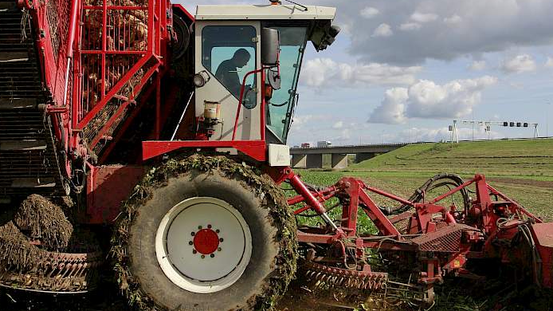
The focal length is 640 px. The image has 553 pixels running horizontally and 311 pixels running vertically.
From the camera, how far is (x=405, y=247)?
23.2 feet

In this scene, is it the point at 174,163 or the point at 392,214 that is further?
the point at 392,214

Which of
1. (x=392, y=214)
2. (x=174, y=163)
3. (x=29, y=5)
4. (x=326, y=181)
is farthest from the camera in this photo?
(x=326, y=181)

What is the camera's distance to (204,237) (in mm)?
6447

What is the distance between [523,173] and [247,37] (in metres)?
48.2

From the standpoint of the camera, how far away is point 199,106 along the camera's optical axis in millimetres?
6858

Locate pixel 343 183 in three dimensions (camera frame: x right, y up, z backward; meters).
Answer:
(0.79, -0.33, -7.44)

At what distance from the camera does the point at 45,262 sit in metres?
6.15

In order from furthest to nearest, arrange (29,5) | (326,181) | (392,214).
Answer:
(326,181)
(392,214)
(29,5)

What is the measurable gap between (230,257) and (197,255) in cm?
34

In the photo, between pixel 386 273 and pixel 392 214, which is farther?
pixel 392 214

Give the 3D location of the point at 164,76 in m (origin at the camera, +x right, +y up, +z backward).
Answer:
(-1.29, 0.91, -7.38)

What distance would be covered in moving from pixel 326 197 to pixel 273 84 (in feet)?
5.14

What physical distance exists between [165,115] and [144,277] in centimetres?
213

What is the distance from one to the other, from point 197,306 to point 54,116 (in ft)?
7.28

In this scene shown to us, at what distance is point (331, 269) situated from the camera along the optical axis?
671 centimetres

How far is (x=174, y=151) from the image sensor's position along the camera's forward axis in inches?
262

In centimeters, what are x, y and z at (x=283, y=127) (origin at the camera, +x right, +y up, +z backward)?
(8, 32, -729)

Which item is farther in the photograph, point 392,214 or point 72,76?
point 392,214

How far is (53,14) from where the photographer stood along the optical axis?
19.9 ft

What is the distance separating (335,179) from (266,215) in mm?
28704

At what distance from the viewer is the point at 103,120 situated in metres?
6.83

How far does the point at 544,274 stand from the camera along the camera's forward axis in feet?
21.3
